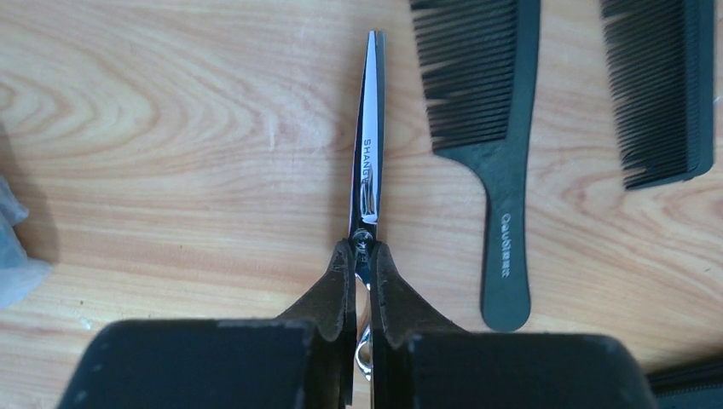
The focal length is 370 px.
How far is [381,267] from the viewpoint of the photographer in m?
0.112

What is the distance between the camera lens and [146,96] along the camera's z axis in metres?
0.123

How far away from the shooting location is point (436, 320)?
7.6 centimetres

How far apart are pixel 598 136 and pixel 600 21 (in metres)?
0.036

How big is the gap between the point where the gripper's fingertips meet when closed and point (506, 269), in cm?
5.8

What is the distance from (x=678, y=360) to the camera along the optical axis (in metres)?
0.177

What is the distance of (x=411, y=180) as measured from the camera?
0.443 ft

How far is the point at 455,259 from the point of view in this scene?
0.152 metres

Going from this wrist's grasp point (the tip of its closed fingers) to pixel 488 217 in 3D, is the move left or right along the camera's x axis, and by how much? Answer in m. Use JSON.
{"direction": "right", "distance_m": 0.047}

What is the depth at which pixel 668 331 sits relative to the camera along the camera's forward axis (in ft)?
0.551

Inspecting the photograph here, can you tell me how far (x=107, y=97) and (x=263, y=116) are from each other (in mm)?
54

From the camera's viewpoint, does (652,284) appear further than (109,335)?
Yes

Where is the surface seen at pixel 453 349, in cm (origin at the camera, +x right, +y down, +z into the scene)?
(0.8, 1.3, 3.3)

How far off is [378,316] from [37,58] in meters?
0.137

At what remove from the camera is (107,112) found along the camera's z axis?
12.7 cm

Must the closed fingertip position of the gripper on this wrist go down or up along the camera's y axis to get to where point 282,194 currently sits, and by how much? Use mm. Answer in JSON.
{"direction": "up", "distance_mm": 23}

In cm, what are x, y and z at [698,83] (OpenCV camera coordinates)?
(10.1, -3.8, 11.2)

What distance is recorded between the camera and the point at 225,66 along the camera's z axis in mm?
117

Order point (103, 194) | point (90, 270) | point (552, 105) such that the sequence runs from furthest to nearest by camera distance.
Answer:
point (90, 270) > point (103, 194) > point (552, 105)

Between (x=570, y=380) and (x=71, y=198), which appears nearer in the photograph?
(x=570, y=380)

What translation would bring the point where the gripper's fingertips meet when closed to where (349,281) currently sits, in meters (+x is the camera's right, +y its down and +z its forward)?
(-0.004, 0.003, -0.049)

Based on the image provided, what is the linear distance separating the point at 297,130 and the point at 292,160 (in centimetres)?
1.2

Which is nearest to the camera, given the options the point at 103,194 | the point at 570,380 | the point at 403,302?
the point at 570,380

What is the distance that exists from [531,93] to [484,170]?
0.096ft

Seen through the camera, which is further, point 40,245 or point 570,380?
point 40,245

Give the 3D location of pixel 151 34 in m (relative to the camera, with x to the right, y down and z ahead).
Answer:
(-0.067, -0.054, 0.113)

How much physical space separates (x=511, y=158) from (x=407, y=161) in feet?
0.119
